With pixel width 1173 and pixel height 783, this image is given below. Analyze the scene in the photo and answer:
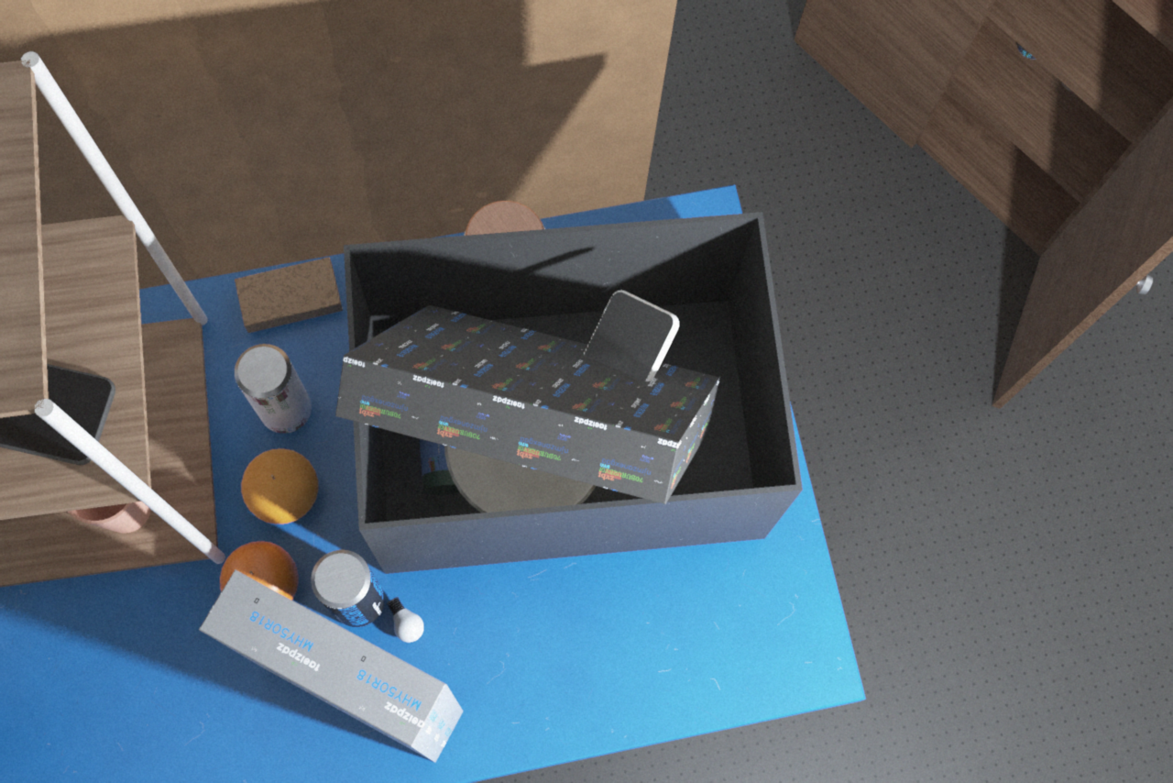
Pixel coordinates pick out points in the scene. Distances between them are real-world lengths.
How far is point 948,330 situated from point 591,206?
63.9 cm

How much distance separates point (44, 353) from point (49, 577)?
1.787 ft

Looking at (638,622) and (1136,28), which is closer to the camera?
(638,622)

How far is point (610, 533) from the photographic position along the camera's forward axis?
1353 mm

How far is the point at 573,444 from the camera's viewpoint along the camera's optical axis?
1163mm

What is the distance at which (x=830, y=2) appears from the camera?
94.25 inches

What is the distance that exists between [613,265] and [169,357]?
18.46 inches

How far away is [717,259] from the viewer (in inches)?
55.73

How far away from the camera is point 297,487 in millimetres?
1399

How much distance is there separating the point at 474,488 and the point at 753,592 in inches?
11.70

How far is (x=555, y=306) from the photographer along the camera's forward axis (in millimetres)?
1497

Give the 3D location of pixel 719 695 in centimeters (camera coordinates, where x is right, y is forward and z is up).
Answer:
(13.0, 141.6, -29.5)

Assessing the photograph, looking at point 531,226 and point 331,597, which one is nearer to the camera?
point 331,597

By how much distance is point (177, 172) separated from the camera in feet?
6.266

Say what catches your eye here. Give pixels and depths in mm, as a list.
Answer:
- can [273,388]: 1352 mm

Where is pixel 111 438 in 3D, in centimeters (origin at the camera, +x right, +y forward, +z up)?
(-39.0, 119.4, -3.9)

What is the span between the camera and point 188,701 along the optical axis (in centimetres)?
139.8

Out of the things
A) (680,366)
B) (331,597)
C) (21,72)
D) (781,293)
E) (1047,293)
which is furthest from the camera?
(781,293)
